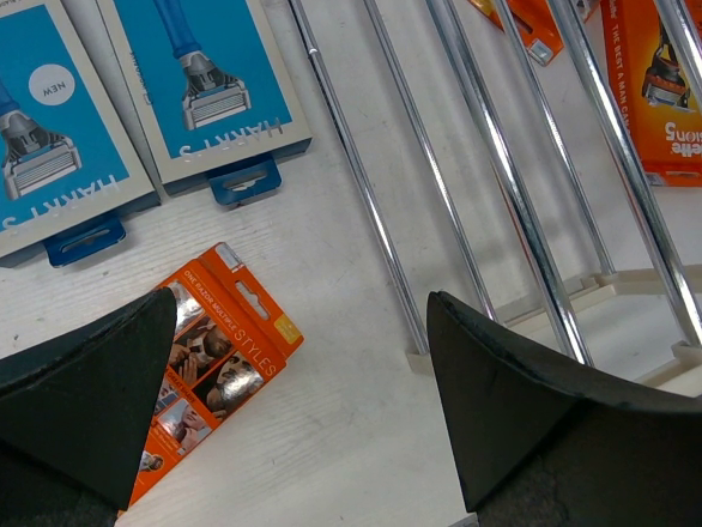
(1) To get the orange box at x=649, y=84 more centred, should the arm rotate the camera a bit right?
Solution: yes
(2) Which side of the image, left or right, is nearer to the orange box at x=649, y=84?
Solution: right
